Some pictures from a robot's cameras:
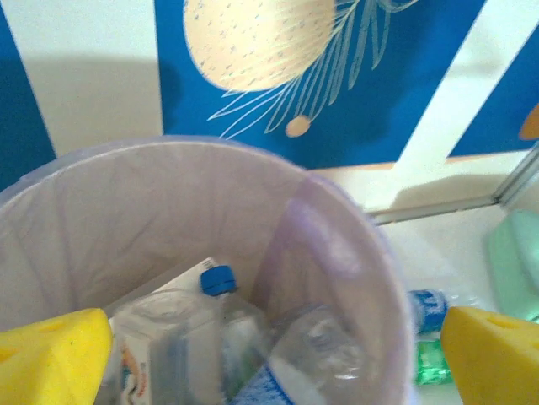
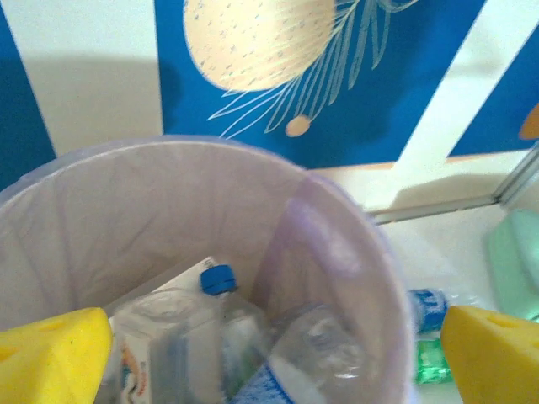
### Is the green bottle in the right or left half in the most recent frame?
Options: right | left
right

